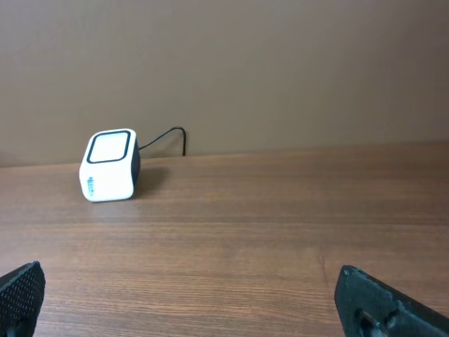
distance from fingertips to the white barcode scanner ... 42.2 centimetres.
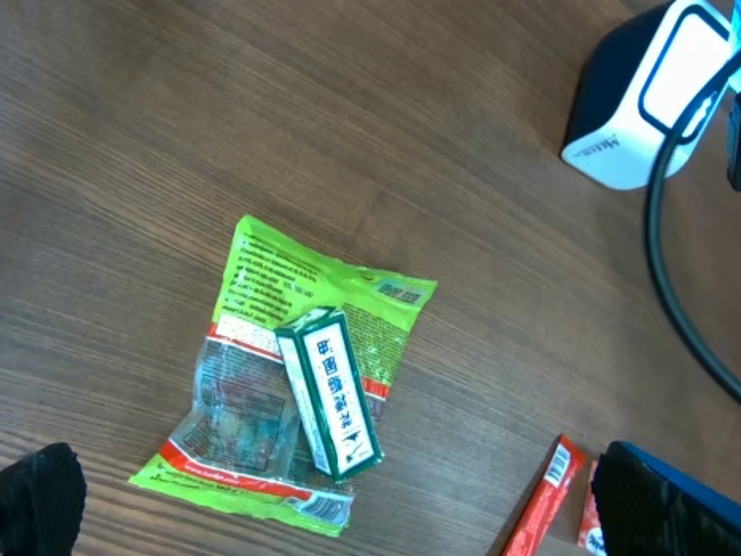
distance from fingertips to the green snack bag @ (233, 462) ... 20.0 centimetres.
